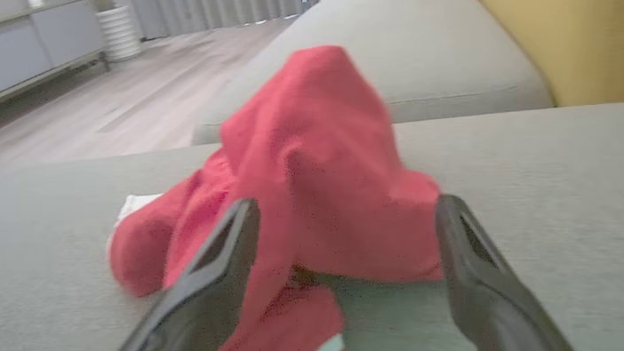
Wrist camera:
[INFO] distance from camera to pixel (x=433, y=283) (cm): 22.7
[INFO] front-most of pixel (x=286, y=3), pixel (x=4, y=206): pixel (x=4, y=206)
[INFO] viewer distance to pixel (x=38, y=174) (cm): 54.6
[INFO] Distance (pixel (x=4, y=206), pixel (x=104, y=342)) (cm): 30.3
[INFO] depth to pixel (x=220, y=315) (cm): 8.4
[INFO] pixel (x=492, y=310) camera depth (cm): 7.2
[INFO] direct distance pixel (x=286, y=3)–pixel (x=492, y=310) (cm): 391.2
